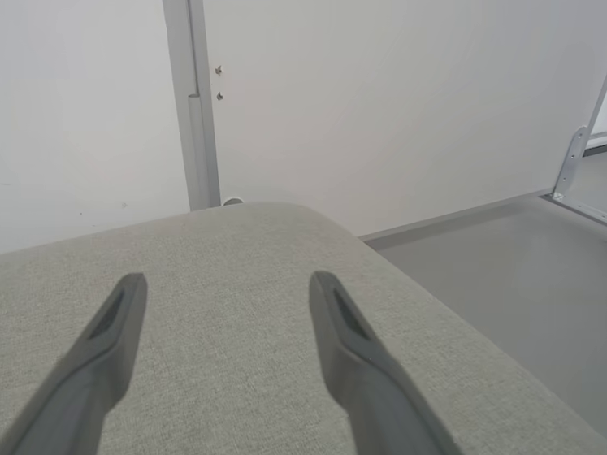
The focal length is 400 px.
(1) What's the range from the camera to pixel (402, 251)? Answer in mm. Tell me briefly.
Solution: Pixel (402, 251) is at a depth of 1005 millimetres.
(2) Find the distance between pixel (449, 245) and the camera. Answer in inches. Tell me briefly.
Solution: Looking through the camera, pixel (449, 245) is about 40.5 inches away.
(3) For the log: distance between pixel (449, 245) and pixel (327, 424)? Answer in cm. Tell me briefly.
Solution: Between pixel (449, 245) and pixel (327, 424), the distance is 85.6 centimetres.
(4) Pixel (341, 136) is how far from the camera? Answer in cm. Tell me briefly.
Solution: The range from the camera to pixel (341, 136) is 75.7 centimetres.
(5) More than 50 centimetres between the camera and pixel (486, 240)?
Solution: yes
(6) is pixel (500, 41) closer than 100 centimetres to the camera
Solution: yes
